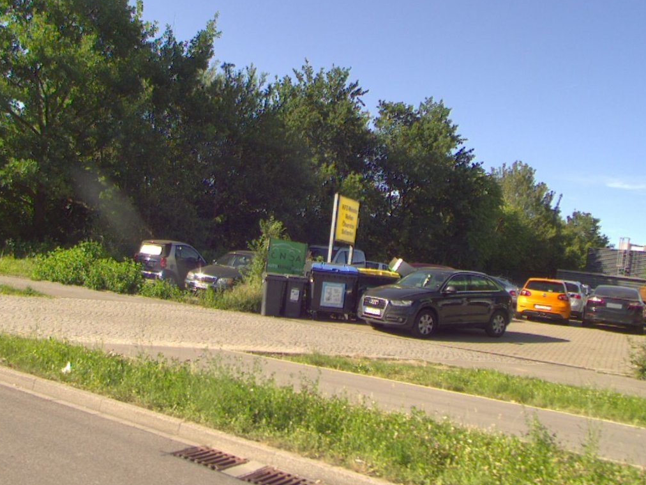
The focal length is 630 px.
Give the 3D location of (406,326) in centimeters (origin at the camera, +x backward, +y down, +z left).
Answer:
(-1471, 186, -187)

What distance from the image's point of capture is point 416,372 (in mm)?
10036

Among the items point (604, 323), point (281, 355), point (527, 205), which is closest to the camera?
point (281, 355)

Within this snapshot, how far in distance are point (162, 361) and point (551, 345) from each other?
37.8 ft

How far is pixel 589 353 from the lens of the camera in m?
15.2

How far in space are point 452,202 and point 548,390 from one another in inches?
1213

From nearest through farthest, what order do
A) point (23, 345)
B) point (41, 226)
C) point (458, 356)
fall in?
point (23, 345) → point (458, 356) → point (41, 226)

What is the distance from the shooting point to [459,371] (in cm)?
1074

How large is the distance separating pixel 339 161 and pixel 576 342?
2059cm

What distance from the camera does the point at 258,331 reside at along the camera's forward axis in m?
12.6

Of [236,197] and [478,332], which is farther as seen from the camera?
[236,197]

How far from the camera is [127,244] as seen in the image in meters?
21.9

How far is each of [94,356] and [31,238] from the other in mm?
19799

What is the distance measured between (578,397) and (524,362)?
3808 millimetres

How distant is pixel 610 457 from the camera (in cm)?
645

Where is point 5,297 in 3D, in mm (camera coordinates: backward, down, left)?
(-13600, 1190, 7236)

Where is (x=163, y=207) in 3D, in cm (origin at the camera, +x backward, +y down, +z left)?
(-2265, -121, 584)

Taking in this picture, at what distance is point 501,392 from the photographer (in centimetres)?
913

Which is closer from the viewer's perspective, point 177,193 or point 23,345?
point 23,345

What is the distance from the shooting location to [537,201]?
57.1 m

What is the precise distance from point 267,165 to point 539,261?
35.8m

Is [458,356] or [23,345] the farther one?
[458,356]

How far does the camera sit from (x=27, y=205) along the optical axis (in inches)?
983
